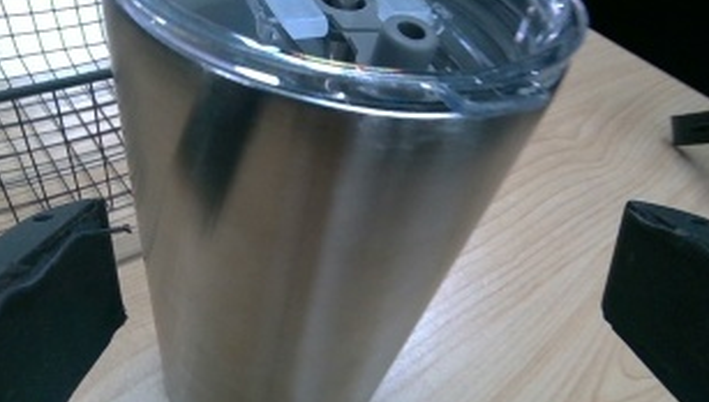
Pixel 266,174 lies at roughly 0.086 metres from the camera.
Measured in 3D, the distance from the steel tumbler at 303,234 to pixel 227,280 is 0.026 metres.
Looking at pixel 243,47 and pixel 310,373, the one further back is pixel 310,373.
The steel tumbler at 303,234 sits 0.095 metres from the camera.
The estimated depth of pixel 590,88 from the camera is 0.444 metres.
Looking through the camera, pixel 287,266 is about 0.102 metres away.
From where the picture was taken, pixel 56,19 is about 0.340 metres away.
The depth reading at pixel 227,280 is 0.109 metres.
